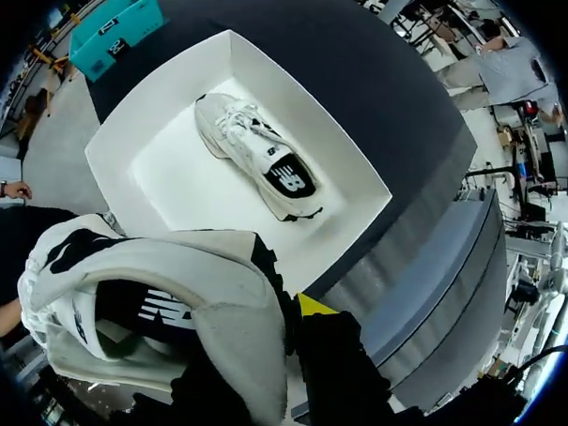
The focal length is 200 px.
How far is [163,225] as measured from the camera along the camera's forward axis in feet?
1.05

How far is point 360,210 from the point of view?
0.29 meters

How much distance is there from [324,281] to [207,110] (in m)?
0.39

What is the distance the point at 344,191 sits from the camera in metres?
0.37

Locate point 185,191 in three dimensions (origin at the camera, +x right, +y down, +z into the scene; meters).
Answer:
(-0.185, -0.041, 0.339)

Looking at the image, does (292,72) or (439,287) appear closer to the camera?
(292,72)

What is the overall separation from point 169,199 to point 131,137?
0.485 ft

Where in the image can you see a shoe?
[153, 299]

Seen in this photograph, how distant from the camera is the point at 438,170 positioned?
432mm

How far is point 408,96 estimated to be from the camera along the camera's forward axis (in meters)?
0.42

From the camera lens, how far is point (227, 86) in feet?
1.14

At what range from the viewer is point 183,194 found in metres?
0.34

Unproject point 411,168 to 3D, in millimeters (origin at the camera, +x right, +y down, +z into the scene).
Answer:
(319, -114, 414)

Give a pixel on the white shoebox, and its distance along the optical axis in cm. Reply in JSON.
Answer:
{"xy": [330, 140], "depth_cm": 27.6}

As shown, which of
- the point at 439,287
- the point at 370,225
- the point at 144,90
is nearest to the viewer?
the point at 144,90

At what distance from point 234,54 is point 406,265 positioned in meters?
0.60

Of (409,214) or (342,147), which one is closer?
(342,147)

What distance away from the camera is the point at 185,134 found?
33.7 centimetres

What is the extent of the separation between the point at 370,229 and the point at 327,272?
0.13 metres
